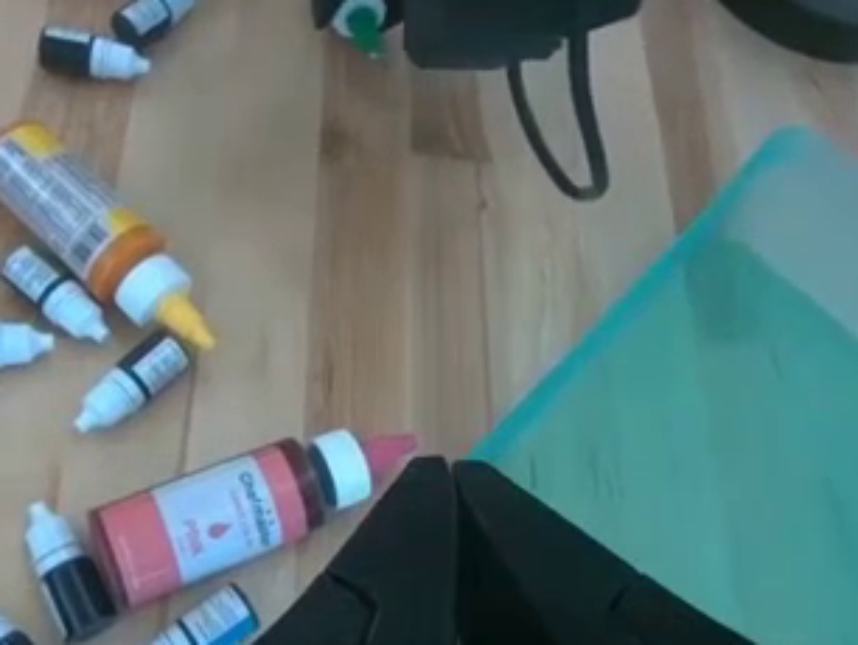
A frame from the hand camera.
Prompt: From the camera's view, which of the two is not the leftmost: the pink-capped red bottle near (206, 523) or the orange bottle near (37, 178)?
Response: the pink-capped red bottle

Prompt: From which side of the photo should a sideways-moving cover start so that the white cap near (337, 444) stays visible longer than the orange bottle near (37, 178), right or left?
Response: left

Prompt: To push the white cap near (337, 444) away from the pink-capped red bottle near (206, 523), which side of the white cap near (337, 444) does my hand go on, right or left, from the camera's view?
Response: left

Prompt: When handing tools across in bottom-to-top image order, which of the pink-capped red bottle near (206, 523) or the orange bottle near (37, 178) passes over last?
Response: the orange bottle

